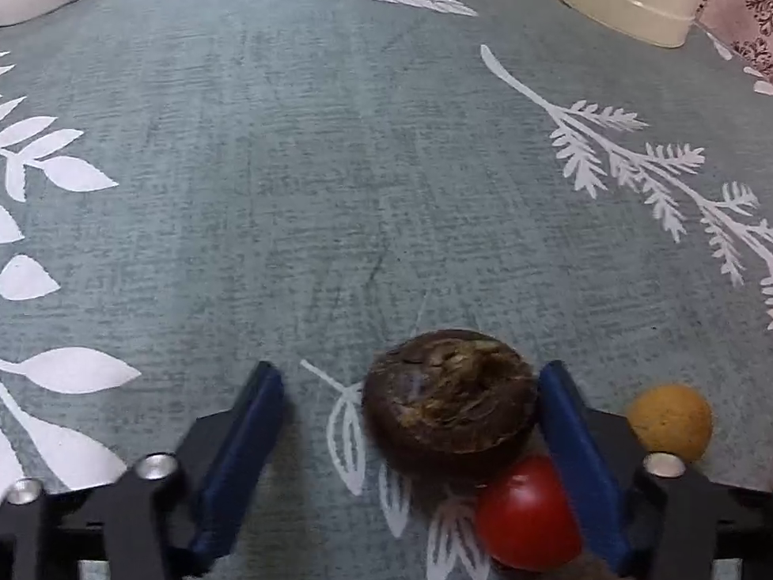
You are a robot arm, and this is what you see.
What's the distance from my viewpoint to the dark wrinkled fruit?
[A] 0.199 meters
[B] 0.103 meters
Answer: [B] 0.103 meters
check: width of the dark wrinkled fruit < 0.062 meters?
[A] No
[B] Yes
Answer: [B] Yes
